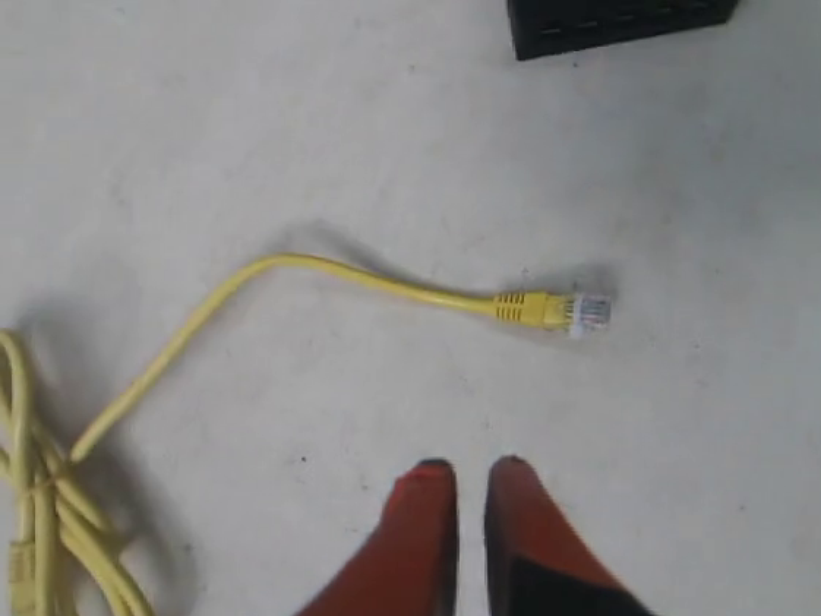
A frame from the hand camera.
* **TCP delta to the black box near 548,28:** 1.1 in right, 3.1 in up, 7.2 in forward
